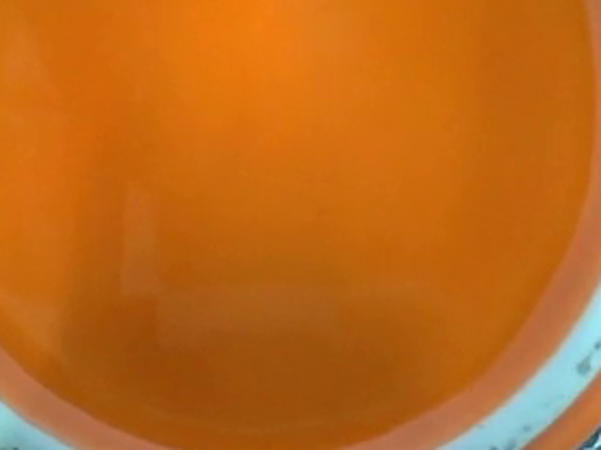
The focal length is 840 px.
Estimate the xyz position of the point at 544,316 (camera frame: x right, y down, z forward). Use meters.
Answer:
(0.026, 0.010, 0.089)

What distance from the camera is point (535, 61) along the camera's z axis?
9.6cm

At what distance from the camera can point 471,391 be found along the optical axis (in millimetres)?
88

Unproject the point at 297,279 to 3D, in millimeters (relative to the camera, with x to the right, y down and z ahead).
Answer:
(0, 6, 97)

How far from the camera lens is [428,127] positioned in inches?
3.86

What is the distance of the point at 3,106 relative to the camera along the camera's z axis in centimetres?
9.3

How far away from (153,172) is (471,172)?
3.6cm

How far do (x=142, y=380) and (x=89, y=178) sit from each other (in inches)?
0.94

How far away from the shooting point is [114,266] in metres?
0.10

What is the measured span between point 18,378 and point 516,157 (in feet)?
0.20

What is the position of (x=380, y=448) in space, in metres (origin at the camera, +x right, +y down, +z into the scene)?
(0.008, 0.023, 0.086)

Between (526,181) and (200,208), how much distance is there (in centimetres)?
3.7

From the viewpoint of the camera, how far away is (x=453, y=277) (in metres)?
0.10

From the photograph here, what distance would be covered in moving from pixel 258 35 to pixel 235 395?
1.60 inches

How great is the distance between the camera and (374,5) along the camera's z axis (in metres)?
0.10

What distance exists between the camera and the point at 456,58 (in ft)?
0.32

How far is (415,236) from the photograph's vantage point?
0.10 meters
